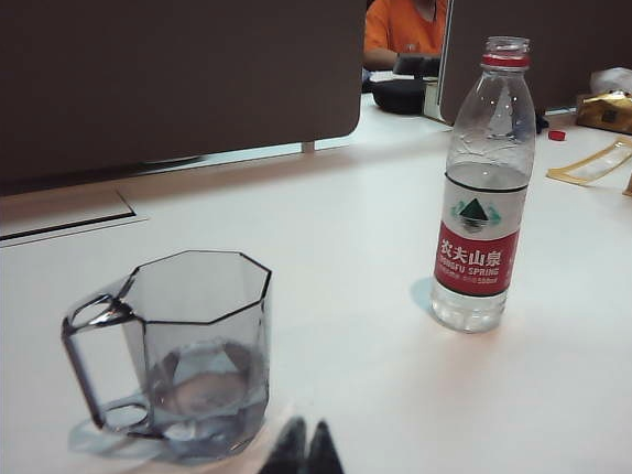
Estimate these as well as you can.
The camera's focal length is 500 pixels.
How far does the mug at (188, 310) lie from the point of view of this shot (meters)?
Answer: Close to 0.311 meters.
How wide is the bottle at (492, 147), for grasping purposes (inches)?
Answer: Approximately 2.3 inches.
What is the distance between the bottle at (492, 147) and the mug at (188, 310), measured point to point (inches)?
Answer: Close to 9.1 inches.
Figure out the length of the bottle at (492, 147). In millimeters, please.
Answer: It measures roughly 226 millimeters.
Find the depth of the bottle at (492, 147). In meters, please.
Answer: Somewhere near 0.354 meters.
